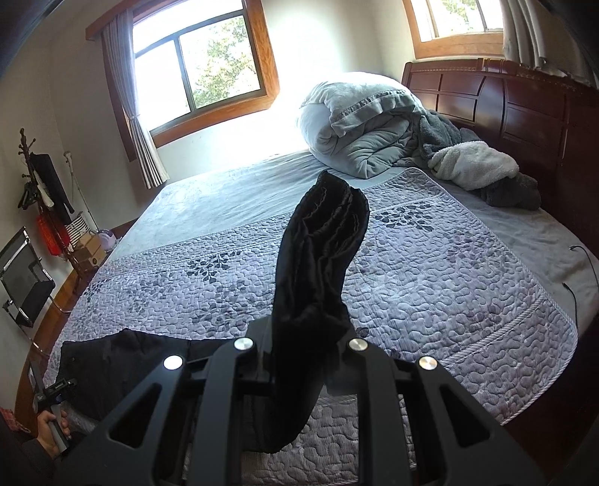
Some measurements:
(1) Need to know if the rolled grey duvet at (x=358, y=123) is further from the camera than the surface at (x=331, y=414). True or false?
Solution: true
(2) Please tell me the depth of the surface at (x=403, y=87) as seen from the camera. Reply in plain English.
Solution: 0.807 m from the camera.
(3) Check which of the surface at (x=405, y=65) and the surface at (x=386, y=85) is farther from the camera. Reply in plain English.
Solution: Looks like the surface at (x=405, y=65).
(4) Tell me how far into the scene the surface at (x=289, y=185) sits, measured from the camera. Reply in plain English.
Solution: Around 1.071 m.
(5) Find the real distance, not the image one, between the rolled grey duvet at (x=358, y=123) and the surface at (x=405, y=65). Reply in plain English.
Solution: It comes to 1.032 m.
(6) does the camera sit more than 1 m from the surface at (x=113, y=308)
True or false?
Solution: false
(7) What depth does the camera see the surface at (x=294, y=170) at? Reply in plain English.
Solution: Estimated at 1.223 m.
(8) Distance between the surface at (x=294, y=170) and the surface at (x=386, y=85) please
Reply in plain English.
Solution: Straight line: 0.671 m.
